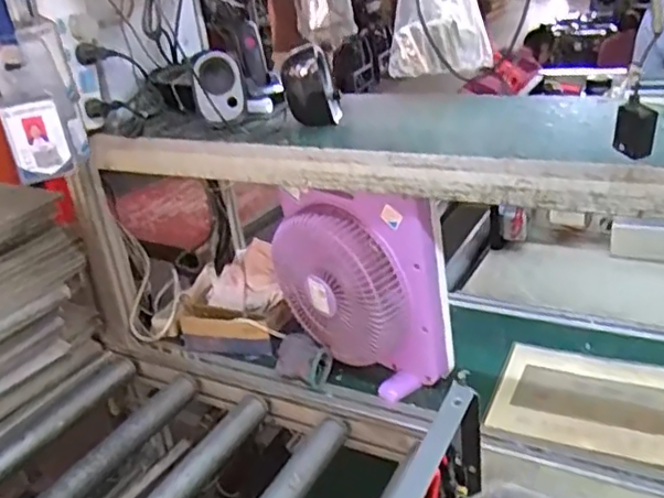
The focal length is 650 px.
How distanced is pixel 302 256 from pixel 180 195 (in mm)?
1054

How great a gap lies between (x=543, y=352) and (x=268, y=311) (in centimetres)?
48.2

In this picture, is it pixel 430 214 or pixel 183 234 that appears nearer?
pixel 430 214

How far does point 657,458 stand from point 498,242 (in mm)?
661

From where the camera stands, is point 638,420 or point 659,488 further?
point 638,420

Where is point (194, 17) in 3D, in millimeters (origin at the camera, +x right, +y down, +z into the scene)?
(-257, -435, 1224)

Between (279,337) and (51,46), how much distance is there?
57.3cm

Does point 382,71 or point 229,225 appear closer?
point 382,71

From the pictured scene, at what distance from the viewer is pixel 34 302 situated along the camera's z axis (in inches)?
43.83

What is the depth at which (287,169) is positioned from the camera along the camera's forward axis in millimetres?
890

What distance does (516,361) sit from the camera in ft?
3.42

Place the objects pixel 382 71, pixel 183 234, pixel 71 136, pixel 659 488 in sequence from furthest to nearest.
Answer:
pixel 183 234 → pixel 382 71 → pixel 71 136 → pixel 659 488

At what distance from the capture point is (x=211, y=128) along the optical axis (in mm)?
1016

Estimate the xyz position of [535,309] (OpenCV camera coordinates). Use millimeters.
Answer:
(366, 108, 1176)

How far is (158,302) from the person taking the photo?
1.38 m

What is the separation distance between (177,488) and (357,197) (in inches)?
18.95

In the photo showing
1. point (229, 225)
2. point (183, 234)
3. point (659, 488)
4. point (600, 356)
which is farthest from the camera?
point (183, 234)

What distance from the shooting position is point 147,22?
3.551 ft

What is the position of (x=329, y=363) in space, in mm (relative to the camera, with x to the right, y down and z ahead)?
(-4, 185, 1059)

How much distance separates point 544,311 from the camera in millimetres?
1164

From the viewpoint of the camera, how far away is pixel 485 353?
110.5 cm

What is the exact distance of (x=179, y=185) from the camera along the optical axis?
204.5 centimetres

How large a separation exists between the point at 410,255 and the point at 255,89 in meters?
0.44
